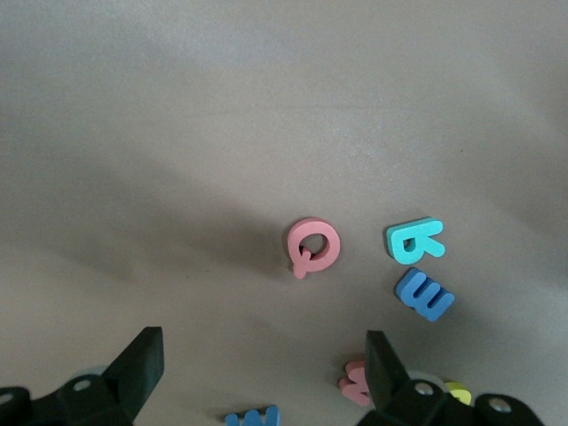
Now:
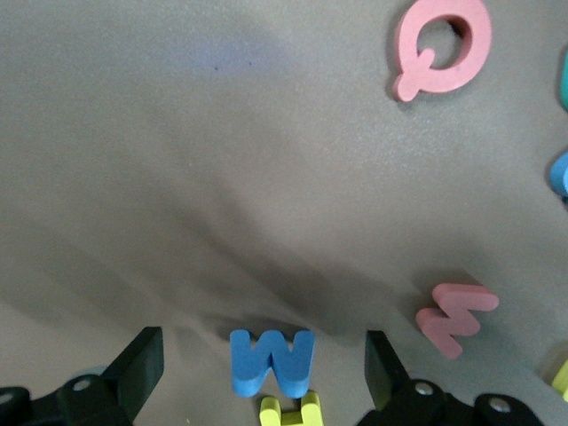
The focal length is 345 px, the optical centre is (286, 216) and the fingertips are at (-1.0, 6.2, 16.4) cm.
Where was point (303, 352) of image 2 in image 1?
[272, 422]
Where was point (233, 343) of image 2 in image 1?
[228, 424]
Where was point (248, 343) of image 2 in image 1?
[237, 422]
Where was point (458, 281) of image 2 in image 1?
[360, 359]
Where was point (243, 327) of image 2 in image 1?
[232, 411]
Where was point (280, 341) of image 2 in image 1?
[257, 417]
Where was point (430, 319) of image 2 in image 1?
[347, 385]
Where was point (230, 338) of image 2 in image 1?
[225, 421]
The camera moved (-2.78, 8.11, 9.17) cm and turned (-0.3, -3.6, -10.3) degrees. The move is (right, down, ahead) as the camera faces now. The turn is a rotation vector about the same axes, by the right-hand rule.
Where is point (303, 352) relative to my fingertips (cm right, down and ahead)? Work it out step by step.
In image 1: (272, 422)
Lens distortion: small
Corrected for the turn = (272, 422) rotated by (0.3, 3.6, 10.3) degrees = (257, 415)
Shift in y = 415 - 352 = 63 px
Pixels from centre = 415 - 216 = 199 px
Depth = (focal length * move down - pixels from centre * move ahead) / shift = (345 * 8.11 - 199 * 9.17) / 63 = (2797.95 - 1824.83) / 63 = 973.12 / 63 = 15.4 cm
Right of the camera = (x - centre x) * depth / focal length = (303 - 286) * 15.4 / 345 = 0.8 cm
Down from the camera = (y - centre y) * depth / focal length = (352 - 216) * 15.4 / 345 = 6.1 cm
Offset = (right, down, depth) - fingertips = (0.8, 6.1, 15.4) - (-1.0, 6.2, 16.4) = (1.8, -0.1, -1.0) cm
Between the fingers? yes
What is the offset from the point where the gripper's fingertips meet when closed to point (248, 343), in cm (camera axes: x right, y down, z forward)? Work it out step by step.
In image 1: (237, 422)
Lens distortion: small
Corrected for the turn = (237, 422) rotated by (0.3, 3.6, 10.3) degrees = (224, 408)
Shift in y = 408 - 343 = 65 px
Pixels from centre = 408 - 216 = 192 px
Depth = (focal length * move down - pixels from centre * move ahead) / shift = (345 * 8.11 - 192 * 9.17) / 65 = (2797.95 - 1760.64) / 65 = 1037.31 / 65 = 16.0 cm
Right of the camera = (x - centre x) * depth / focal length = (248 - 286) * 16.0 / 345 = -1.8 cm
Down from the camera = (y - centre y) * depth / focal length = (343 - 216) * 16.0 / 345 = 5.9 cm
Offset = (right, down, depth) - fingertips = (-1.8, 5.9, 16.0) - (-1.0, 6.2, 16.4) = (-0.8, -0.3, -0.4) cm
Between the fingers? yes
